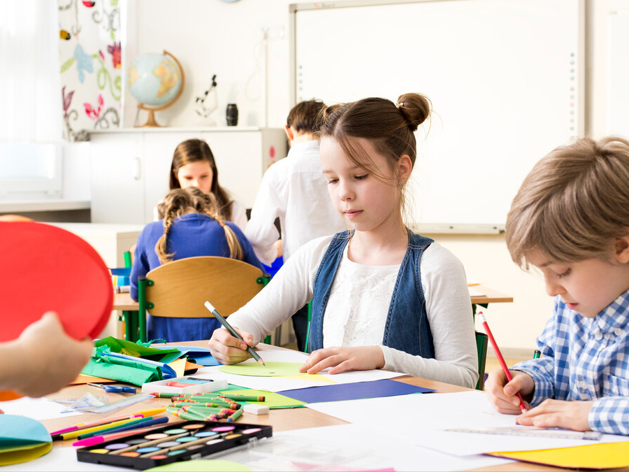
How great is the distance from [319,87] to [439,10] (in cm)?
91

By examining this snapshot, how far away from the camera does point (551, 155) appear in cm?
110

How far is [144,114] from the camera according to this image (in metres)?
5.60

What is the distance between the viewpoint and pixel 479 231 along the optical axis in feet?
15.6

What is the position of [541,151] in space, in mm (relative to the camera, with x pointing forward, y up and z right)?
(4615, 516, 1388)

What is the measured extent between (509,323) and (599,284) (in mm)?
3863

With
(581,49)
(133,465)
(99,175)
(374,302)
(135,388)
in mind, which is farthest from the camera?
(99,175)

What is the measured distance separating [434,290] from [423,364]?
194mm

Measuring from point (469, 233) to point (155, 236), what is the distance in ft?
8.26

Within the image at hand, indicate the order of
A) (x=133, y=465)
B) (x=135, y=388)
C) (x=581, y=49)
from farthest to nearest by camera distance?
(x=581, y=49)
(x=135, y=388)
(x=133, y=465)

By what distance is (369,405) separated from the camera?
3.71 feet

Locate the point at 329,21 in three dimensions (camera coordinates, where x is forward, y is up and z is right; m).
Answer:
(4.96, 1.39, 0.10)

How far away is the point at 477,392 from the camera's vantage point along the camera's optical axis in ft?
4.04

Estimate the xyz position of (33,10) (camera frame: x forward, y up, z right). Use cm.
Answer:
(468, 137, -170)

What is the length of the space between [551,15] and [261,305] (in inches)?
139

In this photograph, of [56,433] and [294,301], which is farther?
[294,301]

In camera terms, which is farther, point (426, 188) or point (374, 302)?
point (426, 188)

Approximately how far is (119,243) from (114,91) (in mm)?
1944

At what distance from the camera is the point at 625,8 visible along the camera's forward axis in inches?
175

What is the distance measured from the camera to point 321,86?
501 centimetres

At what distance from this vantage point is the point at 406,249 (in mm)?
1630

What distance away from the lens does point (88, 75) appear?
525cm

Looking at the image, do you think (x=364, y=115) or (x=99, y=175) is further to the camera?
(x=99, y=175)
